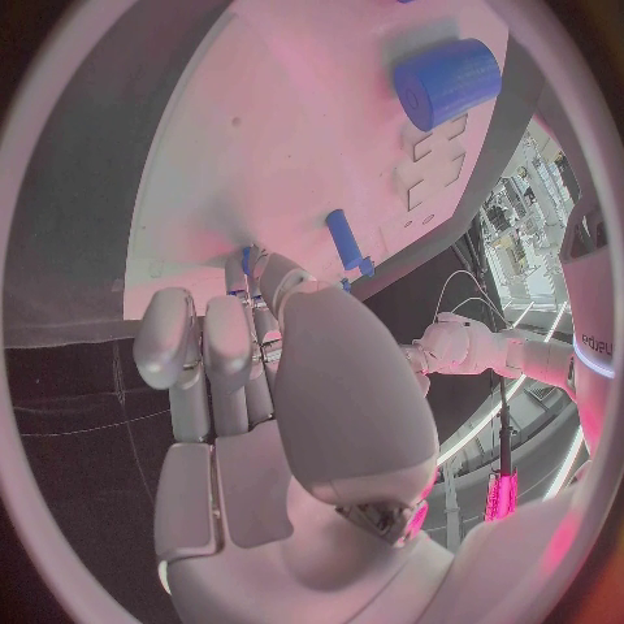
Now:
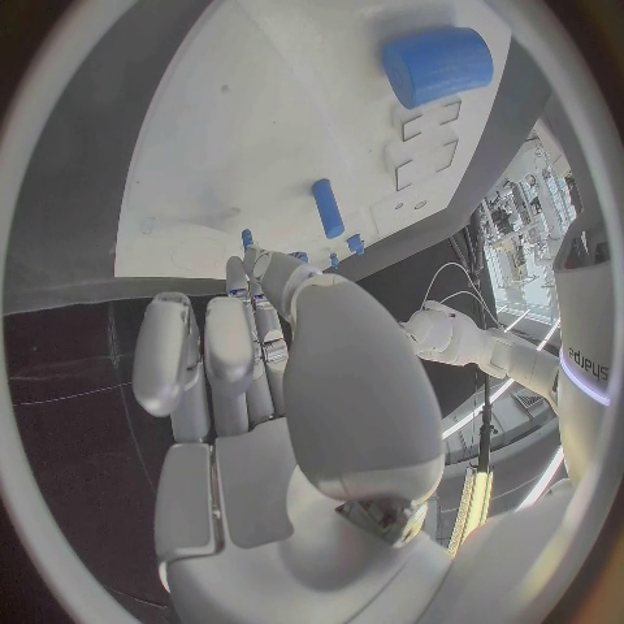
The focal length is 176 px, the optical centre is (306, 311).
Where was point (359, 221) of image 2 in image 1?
[369, 243]
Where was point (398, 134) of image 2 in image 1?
[409, 155]
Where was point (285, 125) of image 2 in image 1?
[299, 155]
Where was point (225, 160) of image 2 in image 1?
[237, 195]
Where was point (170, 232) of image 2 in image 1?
[181, 271]
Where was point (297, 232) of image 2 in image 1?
[309, 261]
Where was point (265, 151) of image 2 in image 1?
[279, 184]
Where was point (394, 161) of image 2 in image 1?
[405, 183]
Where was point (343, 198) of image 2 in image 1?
[355, 223]
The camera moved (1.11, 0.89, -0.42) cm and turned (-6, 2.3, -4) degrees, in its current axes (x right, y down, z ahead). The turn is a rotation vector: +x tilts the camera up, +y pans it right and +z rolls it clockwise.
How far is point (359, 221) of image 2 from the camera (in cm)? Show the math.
In image 1: (369, 243)
Lens distortion: too large to triangulate
Estimated depth: about 23.2 cm
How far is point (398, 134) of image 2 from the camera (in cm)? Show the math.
In image 1: (409, 155)
Lens distortion: too large to triangulate
Estimated depth: about 10.0 cm
